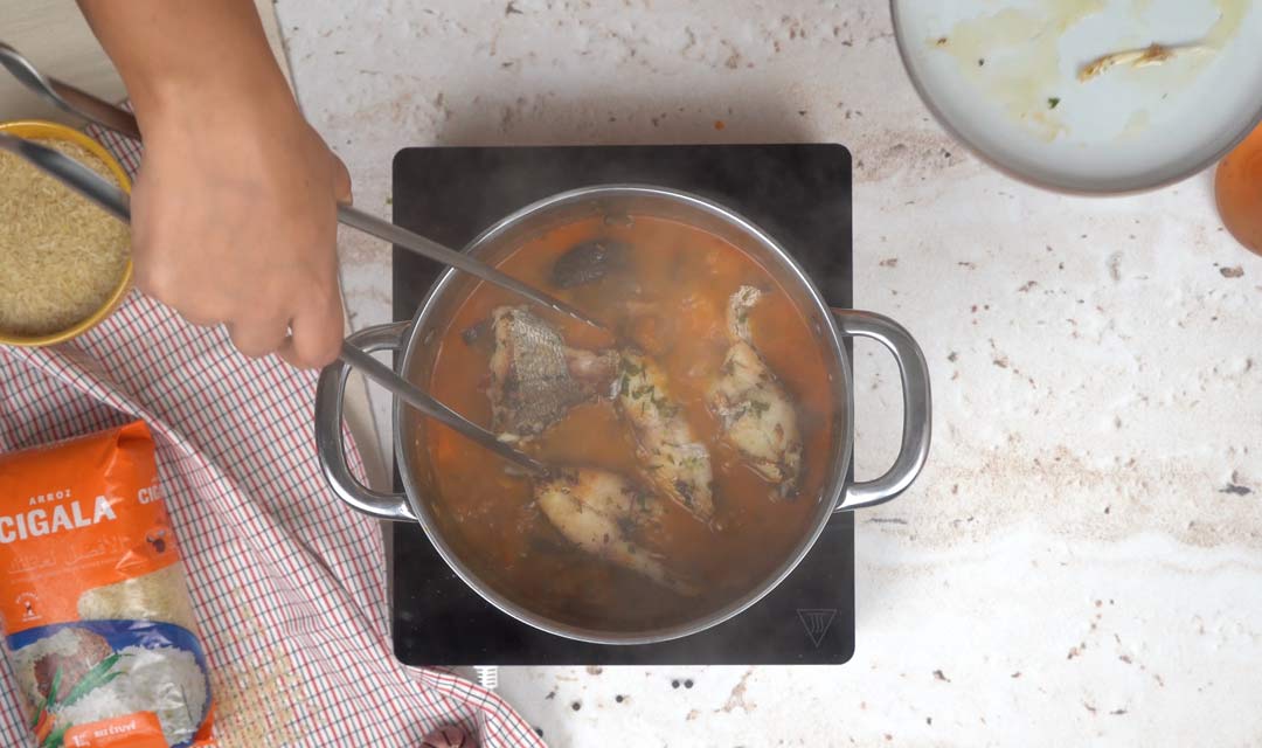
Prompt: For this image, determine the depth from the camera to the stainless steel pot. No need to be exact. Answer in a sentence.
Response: It's about 874 mm away.

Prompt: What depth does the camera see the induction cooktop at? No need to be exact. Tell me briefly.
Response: 911 mm from the camera.

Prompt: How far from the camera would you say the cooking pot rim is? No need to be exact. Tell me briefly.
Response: Maybe 850 mm.

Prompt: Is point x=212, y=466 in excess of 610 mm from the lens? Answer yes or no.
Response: yes

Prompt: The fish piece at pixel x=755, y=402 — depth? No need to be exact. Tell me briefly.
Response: Looks like 877 mm.

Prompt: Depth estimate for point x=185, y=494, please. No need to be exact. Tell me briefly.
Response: Close to 971 mm.

